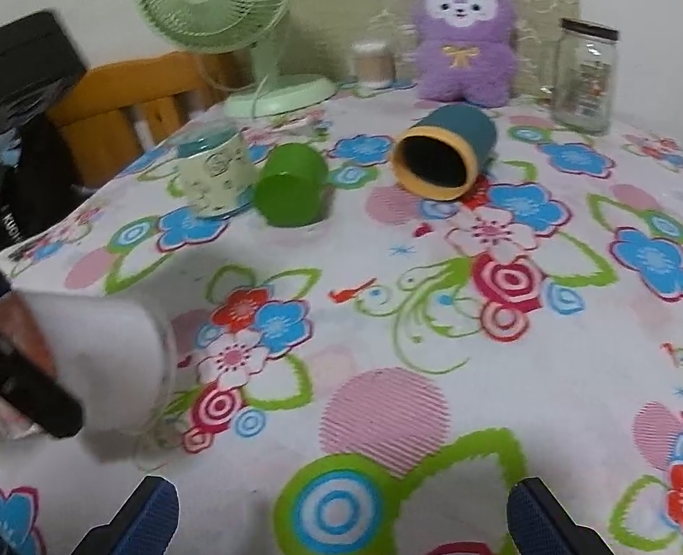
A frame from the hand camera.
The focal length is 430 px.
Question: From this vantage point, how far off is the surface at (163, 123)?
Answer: About 0.798 m

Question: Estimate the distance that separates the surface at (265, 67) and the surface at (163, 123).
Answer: About 0.329 m

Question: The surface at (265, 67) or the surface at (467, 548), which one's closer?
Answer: The surface at (467, 548)

